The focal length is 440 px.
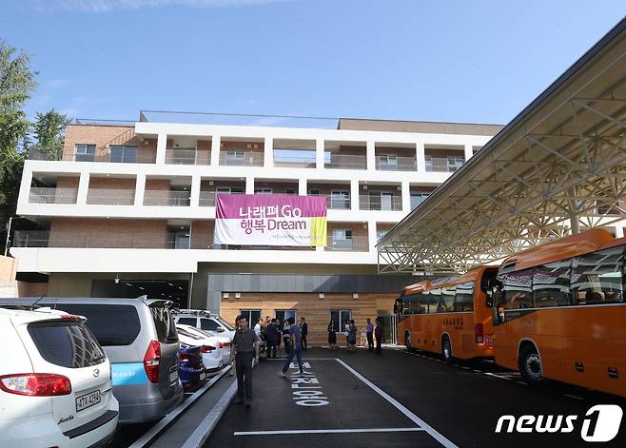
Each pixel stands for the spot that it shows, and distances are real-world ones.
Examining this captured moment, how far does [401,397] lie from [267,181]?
88.2 feet

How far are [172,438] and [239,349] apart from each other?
2.83 m

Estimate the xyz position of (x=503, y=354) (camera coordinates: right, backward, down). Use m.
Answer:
(5.20, -11.95, 3.55)

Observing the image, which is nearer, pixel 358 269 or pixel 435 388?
pixel 435 388

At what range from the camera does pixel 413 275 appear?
29.4 metres

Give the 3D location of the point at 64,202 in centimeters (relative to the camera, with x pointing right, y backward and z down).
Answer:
(-1837, -3241, -162)

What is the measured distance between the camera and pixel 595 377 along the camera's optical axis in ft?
27.2

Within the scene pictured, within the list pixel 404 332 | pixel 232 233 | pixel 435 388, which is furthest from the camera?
pixel 232 233

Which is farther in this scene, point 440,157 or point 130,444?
point 440,157

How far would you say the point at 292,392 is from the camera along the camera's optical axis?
1008 cm

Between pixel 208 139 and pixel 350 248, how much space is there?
14631 mm

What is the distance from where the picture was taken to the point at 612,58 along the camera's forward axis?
897cm

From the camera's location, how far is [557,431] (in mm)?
6551

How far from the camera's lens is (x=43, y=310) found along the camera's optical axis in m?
4.28

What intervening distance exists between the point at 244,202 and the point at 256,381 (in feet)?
64.4

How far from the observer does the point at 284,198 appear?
3056cm

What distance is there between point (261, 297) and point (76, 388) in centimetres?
2343

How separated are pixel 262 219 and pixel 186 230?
8305 mm

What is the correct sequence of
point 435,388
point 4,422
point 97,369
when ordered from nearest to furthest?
point 4,422 < point 97,369 < point 435,388

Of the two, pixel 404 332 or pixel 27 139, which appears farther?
pixel 27 139

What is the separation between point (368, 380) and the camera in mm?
11766

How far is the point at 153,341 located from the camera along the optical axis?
5.86 metres

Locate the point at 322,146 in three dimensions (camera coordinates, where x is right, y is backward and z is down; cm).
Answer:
(80, -3525, -627)
